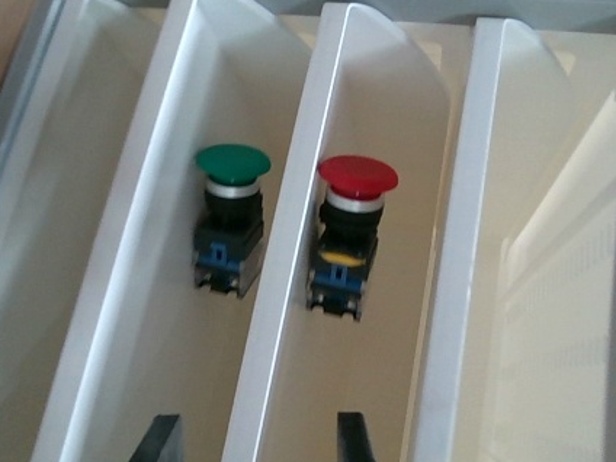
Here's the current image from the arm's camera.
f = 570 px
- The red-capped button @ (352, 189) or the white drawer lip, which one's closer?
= white drawer lip
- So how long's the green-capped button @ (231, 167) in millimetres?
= 36
